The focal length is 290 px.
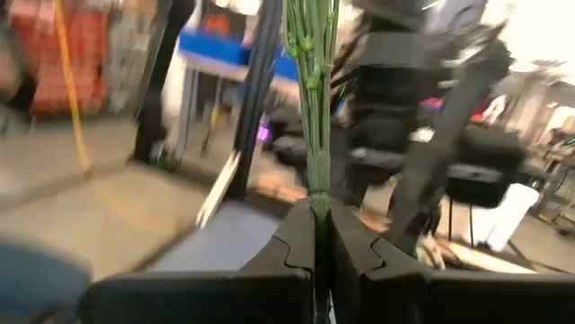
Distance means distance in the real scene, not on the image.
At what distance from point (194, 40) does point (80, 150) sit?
1443 millimetres

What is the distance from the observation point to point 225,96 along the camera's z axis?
3.108 metres

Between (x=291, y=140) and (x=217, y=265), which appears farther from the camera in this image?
(x=217, y=265)

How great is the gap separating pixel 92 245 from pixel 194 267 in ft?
4.864

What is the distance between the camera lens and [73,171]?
2203 millimetres

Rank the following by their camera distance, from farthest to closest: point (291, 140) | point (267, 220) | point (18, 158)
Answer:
1. point (18, 158)
2. point (267, 220)
3. point (291, 140)

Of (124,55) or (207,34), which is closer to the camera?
(207,34)

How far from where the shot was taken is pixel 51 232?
5.115 feet

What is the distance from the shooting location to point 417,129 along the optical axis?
217 mm

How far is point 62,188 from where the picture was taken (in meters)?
1.958

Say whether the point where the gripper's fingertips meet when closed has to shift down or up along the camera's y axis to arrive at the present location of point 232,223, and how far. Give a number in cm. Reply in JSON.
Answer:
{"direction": "down", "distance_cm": 9.5}

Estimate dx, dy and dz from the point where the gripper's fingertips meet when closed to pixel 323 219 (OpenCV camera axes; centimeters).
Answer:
(-0.1, -0.1, -2.0)

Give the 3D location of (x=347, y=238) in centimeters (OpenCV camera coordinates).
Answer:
(1.4, 1.9, 7.3)

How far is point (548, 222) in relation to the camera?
356.4cm

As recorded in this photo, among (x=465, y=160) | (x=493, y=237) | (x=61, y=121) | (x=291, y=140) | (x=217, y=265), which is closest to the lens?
(x=465, y=160)

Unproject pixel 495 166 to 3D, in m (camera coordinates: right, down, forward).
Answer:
(0.143, 0.002, 0.201)

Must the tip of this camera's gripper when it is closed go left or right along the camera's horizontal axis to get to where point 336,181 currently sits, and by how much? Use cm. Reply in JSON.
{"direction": "right", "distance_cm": 2.5}

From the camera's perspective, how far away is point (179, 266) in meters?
0.414

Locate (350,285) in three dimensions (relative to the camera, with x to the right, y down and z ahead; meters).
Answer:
(0.014, 0.028, 0.067)

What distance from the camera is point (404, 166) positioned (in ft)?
0.720

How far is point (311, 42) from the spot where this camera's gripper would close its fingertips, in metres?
0.060

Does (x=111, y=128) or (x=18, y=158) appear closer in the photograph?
(x=18, y=158)

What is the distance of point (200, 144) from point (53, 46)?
1650 millimetres

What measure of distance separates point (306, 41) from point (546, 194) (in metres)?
4.652

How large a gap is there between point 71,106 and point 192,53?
5.912ft

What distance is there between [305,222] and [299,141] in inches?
6.71

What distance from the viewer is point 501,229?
2.557 m
